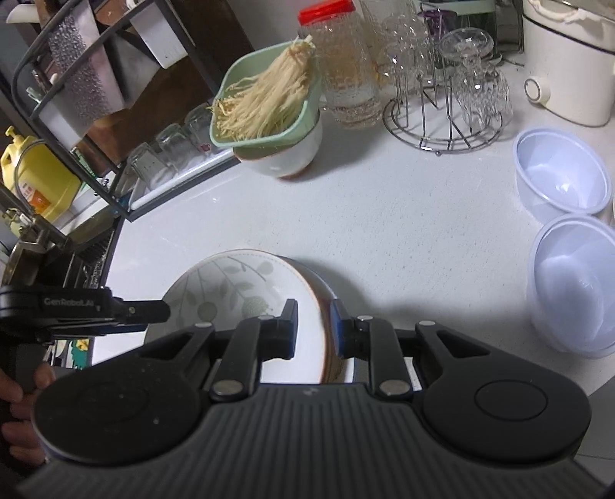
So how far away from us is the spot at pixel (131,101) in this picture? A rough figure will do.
325 mm.

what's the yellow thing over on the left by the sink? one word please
bottle

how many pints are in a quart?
two pints

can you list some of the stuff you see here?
plates, bowls, glasses, a basket, a jar, a bottle

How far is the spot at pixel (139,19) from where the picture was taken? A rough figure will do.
It's roughly 229 mm from the lens.

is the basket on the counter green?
yes, it's light green

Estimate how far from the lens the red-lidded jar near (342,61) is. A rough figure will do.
Somewhere near 315 mm.

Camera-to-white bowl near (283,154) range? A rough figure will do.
Roughly 296 mm.

